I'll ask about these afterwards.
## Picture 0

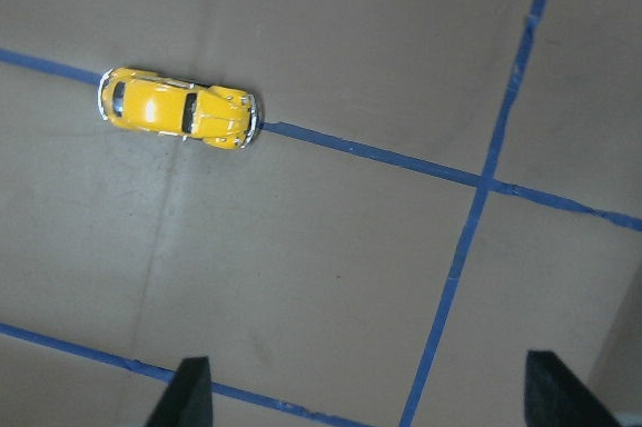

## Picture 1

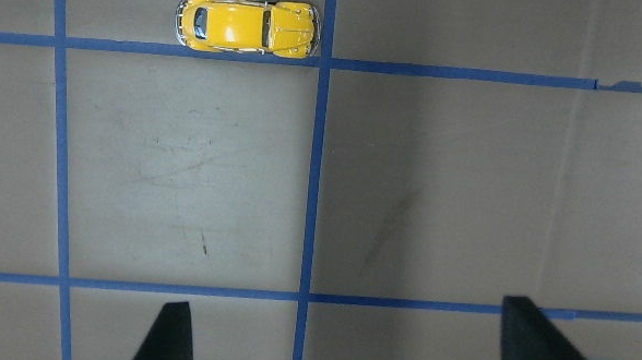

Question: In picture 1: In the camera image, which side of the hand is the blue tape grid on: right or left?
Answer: Left

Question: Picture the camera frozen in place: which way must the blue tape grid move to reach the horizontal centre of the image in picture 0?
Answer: Left

